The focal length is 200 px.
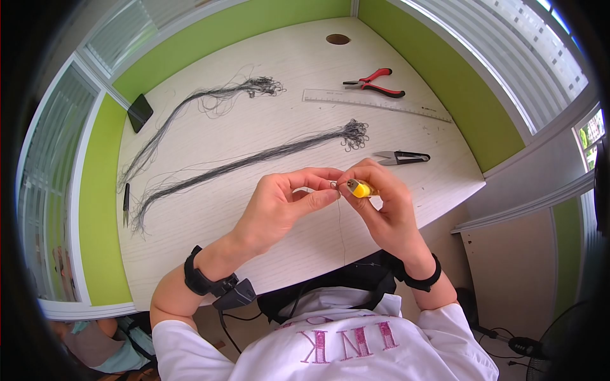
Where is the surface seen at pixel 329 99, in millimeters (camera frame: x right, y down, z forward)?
(29, -160, 331)

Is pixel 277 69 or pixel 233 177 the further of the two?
pixel 277 69

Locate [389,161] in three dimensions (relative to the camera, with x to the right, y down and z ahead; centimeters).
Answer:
(12.1, -4.1, 29.2)

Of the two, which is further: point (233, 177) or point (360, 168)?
point (233, 177)

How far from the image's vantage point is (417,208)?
0.276 m

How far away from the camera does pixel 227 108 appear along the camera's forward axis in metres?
0.336

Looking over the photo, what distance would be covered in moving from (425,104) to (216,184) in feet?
1.381

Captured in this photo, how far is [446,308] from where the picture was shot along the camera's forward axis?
219mm

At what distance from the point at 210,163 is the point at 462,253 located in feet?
4.070

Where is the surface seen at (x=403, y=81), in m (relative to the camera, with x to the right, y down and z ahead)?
(0.192, -0.228, 0.343)

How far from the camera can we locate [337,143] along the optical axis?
306 mm

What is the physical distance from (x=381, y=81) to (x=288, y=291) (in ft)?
1.661

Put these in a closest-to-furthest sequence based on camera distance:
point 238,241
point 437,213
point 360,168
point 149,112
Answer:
point 238,241
point 360,168
point 437,213
point 149,112

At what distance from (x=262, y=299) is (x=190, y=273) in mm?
365

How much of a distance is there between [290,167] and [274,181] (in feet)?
0.355

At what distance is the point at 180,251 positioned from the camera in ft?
0.862

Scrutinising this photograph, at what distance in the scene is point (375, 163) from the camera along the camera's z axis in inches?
8.06

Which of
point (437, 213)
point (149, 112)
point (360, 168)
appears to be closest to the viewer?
point (360, 168)

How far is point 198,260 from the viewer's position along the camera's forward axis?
18.6 cm

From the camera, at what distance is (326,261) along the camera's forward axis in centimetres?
26.0

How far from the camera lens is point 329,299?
0.360m

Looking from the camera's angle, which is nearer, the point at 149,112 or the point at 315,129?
the point at 315,129

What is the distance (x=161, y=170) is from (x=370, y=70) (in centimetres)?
48.7
